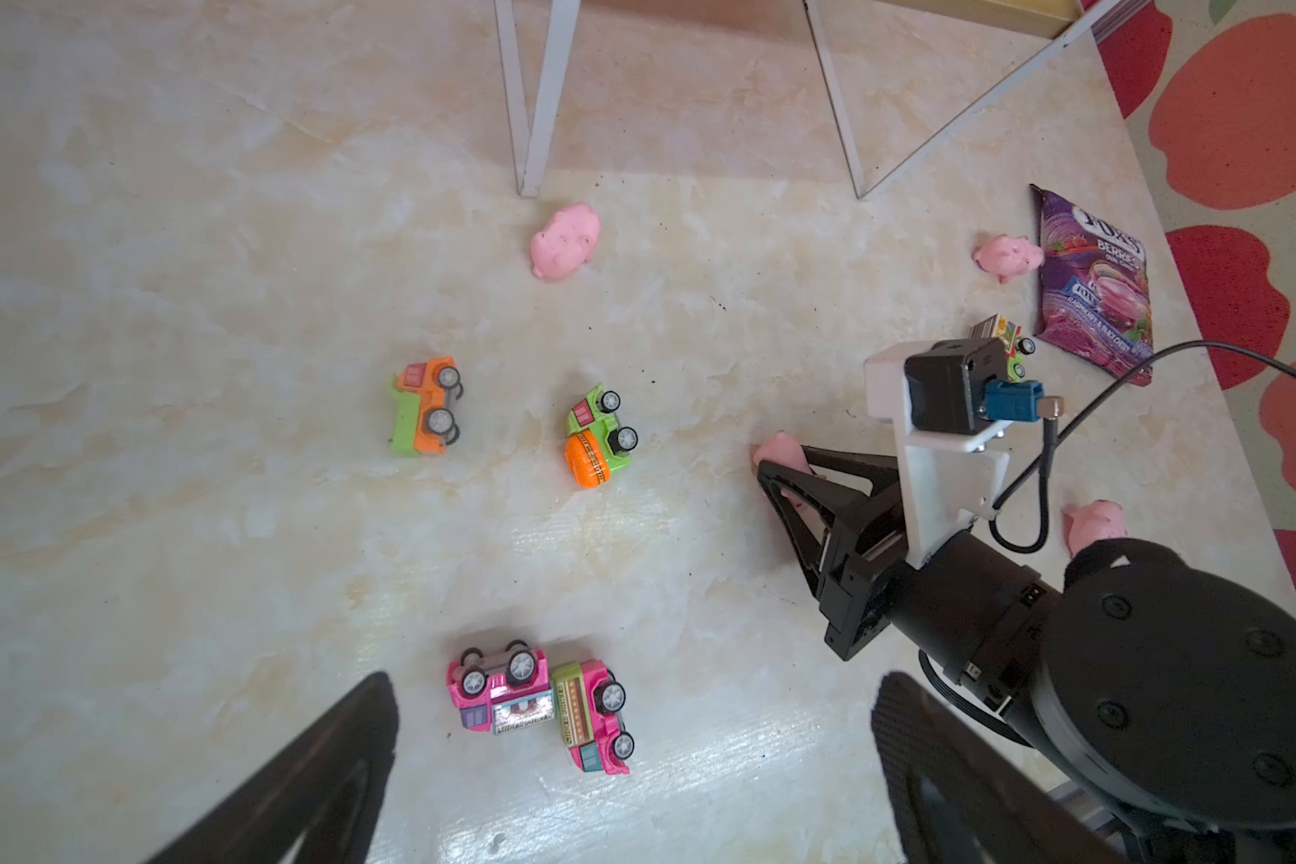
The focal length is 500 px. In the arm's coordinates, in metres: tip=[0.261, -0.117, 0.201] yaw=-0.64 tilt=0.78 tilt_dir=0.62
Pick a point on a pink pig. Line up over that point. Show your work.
Pink pig: pixel (563, 245)
Spot straight below the gripper: (533, 609)
Gap right in the image ≈ 0.006 m
Gap up in the image ≈ 0.195 m
Image right, in the arm's axes = (cos(yaw), sin(yaw)) = (cos(-0.64), sin(-0.64)) = (0.802, -0.597)
Image up, in the arm's axes = (-sin(yaw), cos(yaw)) = (0.597, 0.802)
Move = gap right · image right + gap up · image up = 0.006 · (0.802, -0.597) + 0.195 · (0.597, 0.802) = (0.121, 0.153) m
Target = tip + move = (0.261, -0.117) + (0.121, 0.153) = (0.382, 0.036) m
Length of the move = √(0.121² + 0.153²) = 0.195 m
Lined up already (within 0.02 m)? 0.195 ≥ 0.02, so no
